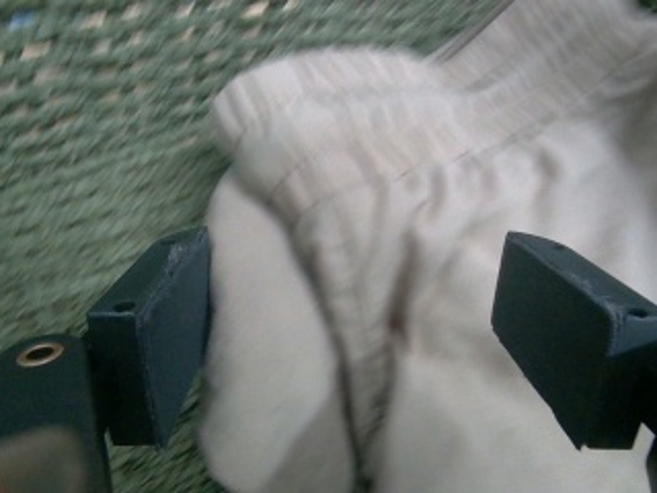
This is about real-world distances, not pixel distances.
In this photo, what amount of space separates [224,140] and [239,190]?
1.5 centimetres

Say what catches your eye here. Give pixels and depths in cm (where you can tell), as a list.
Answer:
- cloth (290,391)
- ribbed waistband (358,134): 12.1 cm

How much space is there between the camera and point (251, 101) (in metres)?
0.12

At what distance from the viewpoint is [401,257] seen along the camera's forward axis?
112 mm

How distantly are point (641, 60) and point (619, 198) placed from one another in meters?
0.06

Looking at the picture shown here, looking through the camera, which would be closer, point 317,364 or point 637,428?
point 637,428

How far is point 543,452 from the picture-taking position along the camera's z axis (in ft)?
0.40

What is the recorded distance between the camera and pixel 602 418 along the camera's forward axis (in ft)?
0.24

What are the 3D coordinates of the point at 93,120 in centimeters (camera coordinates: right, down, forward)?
(-8.1, -4.4, 14.9)

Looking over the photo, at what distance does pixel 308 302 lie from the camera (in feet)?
0.35

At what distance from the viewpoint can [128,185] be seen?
0.16m

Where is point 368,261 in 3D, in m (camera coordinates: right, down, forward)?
(0.009, 0.004, 0.106)

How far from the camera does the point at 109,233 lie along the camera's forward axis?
0.500 ft

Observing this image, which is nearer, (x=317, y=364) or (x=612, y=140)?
(x=317, y=364)

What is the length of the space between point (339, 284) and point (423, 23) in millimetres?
160

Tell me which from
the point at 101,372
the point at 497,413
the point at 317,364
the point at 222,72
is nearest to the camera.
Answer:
the point at 101,372

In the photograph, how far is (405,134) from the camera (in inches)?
5.12

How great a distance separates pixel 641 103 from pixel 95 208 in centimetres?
21.5
